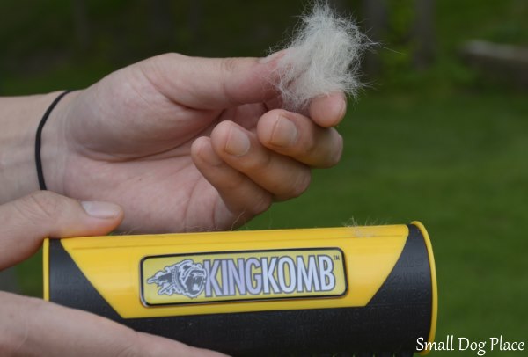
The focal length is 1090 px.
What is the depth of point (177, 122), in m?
0.50
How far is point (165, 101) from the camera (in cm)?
49.5
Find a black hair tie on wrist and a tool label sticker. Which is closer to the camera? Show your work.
Black hair tie on wrist: at (40, 139), depth: about 52.9 cm
Tool label sticker: at (242, 276), depth: about 40.8 cm
Compare the depths: 40.8 < 52.9
Closer to the camera: tool label sticker
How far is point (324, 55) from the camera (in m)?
0.43
